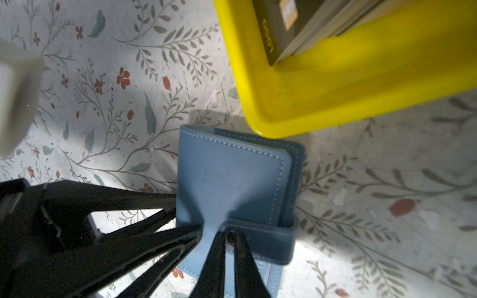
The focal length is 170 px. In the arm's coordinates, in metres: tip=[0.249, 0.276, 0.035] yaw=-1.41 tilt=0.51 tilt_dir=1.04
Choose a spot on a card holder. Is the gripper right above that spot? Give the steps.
Card holder: pixel (232, 180)
Spot straight below the gripper: (232, 241)
Offset right in the picture: about -0.002 m
Offset up in the picture: about 0.032 m
Picture right, in the arm's axes = (cos(yaw), sin(yaw)) = (cos(-1.41), sin(-1.41)) = (0.160, -0.987)
Picture up, in the arm's axes = (-sin(yaw), cos(yaw)) = (0.987, 0.160)
Move = offset right * picture right + offset up * picture up = -0.002 * (0.160, -0.987) + 0.032 * (0.987, 0.160) = (0.031, 0.007) m
Goal = tip + move = (0.249, 0.276) + (0.031, 0.007) = (0.280, 0.283) m
Length of the move = sqrt(0.031^2 + 0.007^2) = 0.032 m
Lined up (within 0.02 m)? 0.032 >= 0.02, so no
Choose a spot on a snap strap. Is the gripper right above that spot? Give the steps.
Snap strap: pixel (270, 237)
Spot straight below the gripper: (232, 241)
Offset right in the picture: about 0.020 m
Offset up in the picture: about 0.006 m
Picture right, in the arm's axes = (cos(yaw), sin(yaw)) = (cos(-1.41), sin(-1.41)) = (0.160, -0.987)
Picture up, in the arm's axes = (-sin(yaw), cos(yaw)) = (0.987, 0.160)
Move = offset right * picture right + offset up * picture up = 0.020 * (0.160, -0.987) + 0.006 * (0.987, 0.160) = (0.009, -0.019) m
Goal = tip + move = (0.249, 0.276) + (0.009, -0.019) = (0.258, 0.257) m
Length of the move = sqrt(0.009^2 + (-0.019)^2) = 0.021 m
Lined up (within 0.02 m)? 0.021 >= 0.02, so no
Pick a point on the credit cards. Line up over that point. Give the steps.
Credit cards: pixel (277, 28)
Spot straight below the gripper: (232, 241)
Offset right in the picture: about 0.020 m
Offset up in the picture: about 0.101 m
Picture right, in the arm's axes = (cos(yaw), sin(yaw)) = (cos(-1.41), sin(-1.41)) = (0.160, -0.987)
Picture up, in the arm's axes = (-sin(yaw), cos(yaw)) = (0.987, 0.160)
Move = offset right * picture right + offset up * picture up = 0.020 * (0.160, -0.987) + 0.101 * (0.987, 0.160) = (0.103, -0.004) m
Goal = tip + move = (0.249, 0.276) + (0.103, -0.004) = (0.352, 0.272) m
Length of the move = sqrt(0.103^2 + (-0.004)^2) = 0.103 m
Lined up before the move (within 0.02 m)? 0.103 >= 0.02, so no
